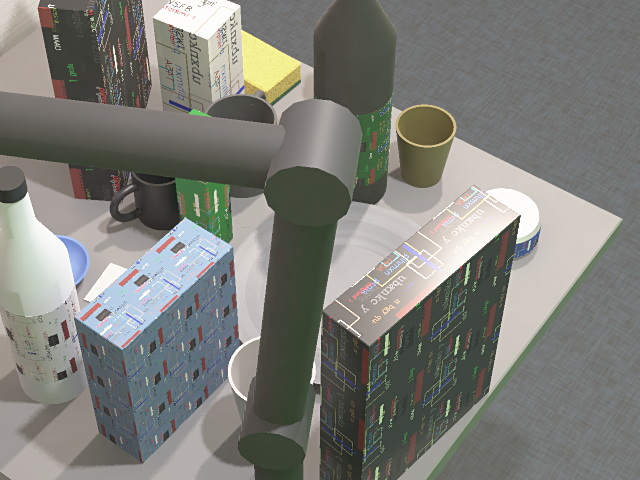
Q: Q: distance between the box near <198, 53> and the spot at <561, 93>?
A: It's about 4.6 ft.
Q: Depth-wise, how much farther is the cup near <424, 132> than the spot at <121, 289>?
A: About 1.2 ft further away.
Q: What depth would a depth sensor at the camera report for the box near <198, 53>?
A: Looks like 4.9 ft.
Q: Check whether the distance from the camera to the spot at <235, 261> is below 3 ft. (yes/no)
A: No.
Q: What depth would a depth sensor at the camera report for the spot at <515, 181>?
A: The depth is 5.2 ft.
Q: How far is the spot at <20, 43> from me, looking through this camera?
A: Roughly 5.7 ft.
Q: Estimate the camera's range to the spot at <457, 462>.
A: 7.1 ft.
Q: Please report the distance between the lens and the spot at <227, 304>.
A: The camera is 4.3 ft from the spot at <227, 304>.
